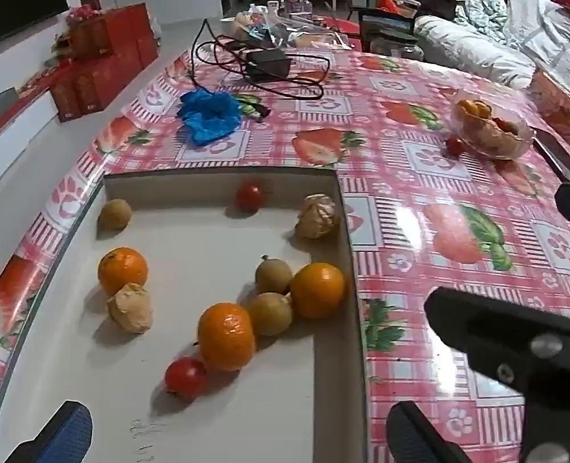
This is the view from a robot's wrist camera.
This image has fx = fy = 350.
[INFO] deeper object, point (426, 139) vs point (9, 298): point (426, 139)
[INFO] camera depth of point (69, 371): 180mm
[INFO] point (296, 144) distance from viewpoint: 377mm
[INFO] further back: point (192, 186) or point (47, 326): point (192, 186)
